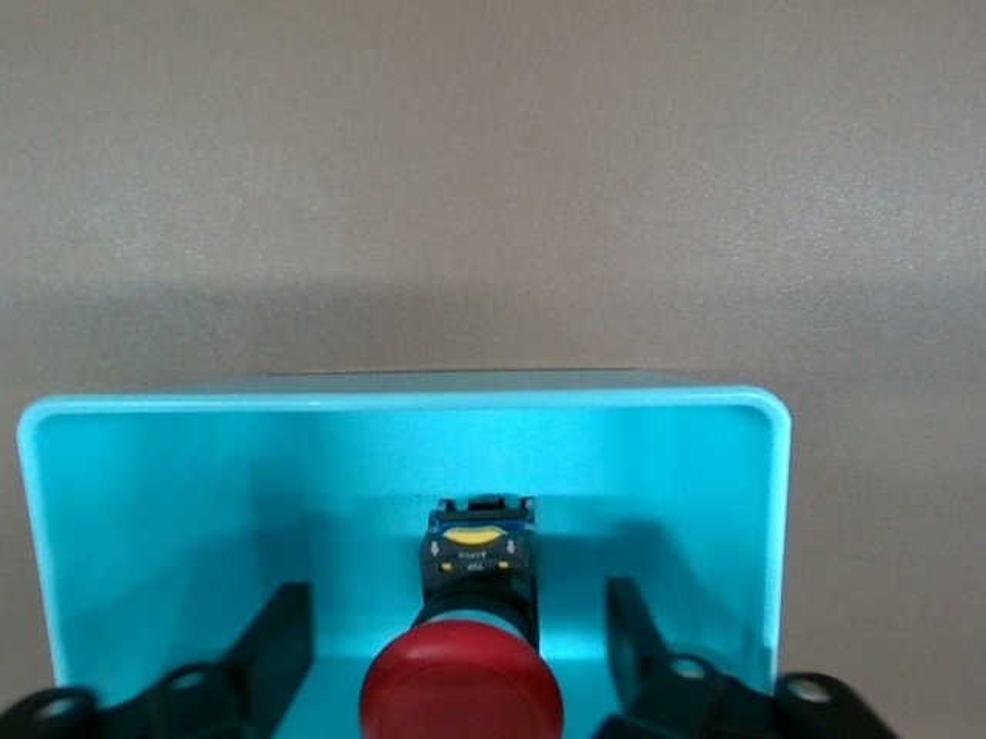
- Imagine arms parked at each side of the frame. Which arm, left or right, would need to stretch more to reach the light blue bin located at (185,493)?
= right
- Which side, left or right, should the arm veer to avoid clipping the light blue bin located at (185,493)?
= right
